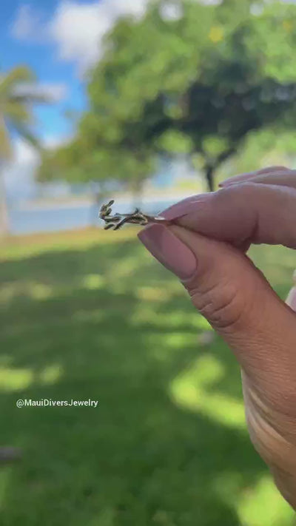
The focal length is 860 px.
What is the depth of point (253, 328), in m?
0.21
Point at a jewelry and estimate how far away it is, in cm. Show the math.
Position in the image: (126, 217)
Opposite edges: (99, 215), (170, 221)
Size in pixels = √((170 − 99)² + (221 − 215)²) = 71 px
Physical size ≈ 1.7 cm
Distance from the camera = focal length × physical size ÷ size in pixels = 860 × 1.7 ÷ 71 = 20.6 cm
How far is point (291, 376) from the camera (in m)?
0.21
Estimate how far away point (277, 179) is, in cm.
21.6
